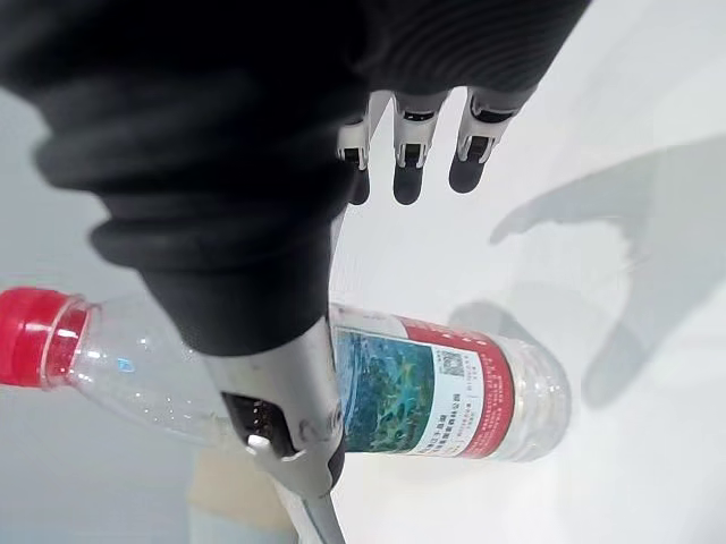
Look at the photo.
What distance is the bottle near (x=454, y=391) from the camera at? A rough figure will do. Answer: 13 cm
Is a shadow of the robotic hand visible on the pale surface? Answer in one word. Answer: Yes
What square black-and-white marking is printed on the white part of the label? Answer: A QR code
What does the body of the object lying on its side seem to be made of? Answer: Clear plastic
